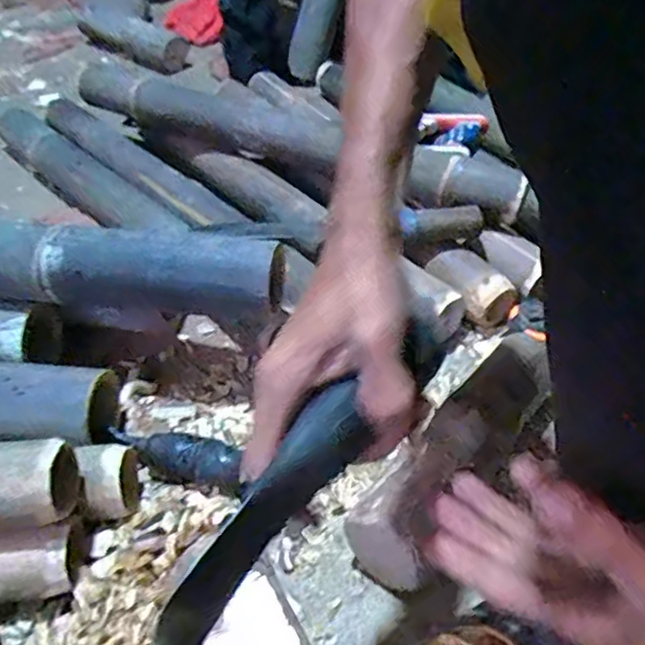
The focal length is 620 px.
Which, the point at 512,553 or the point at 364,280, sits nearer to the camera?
the point at 364,280

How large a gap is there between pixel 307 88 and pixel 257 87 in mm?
108

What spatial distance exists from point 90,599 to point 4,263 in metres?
0.293

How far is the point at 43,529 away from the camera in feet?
1.365

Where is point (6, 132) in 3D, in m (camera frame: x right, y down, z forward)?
(-0.497, -0.297, 0.970)

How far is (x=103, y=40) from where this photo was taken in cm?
132.6

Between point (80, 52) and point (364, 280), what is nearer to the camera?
point (364, 280)

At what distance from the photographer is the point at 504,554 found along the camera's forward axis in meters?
0.298

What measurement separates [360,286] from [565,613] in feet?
0.528

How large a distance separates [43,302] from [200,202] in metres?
0.247

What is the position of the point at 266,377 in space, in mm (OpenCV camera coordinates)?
(-24, 24, 268)

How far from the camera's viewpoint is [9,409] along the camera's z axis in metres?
0.501

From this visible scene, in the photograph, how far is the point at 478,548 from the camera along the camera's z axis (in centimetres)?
30.2

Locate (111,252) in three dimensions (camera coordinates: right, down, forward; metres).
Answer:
(-0.178, -0.059, 0.524)

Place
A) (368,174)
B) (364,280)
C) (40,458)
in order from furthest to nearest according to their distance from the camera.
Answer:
(40,458) > (368,174) > (364,280)

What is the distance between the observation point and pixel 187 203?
73.7 centimetres

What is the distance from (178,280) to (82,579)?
0.236 m

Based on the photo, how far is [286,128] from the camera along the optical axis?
0.837 meters

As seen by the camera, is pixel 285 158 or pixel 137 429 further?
pixel 285 158

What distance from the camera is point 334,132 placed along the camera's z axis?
2.835 feet

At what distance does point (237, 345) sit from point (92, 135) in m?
0.492

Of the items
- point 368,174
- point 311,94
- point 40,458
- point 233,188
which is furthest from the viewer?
point 311,94

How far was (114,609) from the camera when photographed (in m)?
0.419
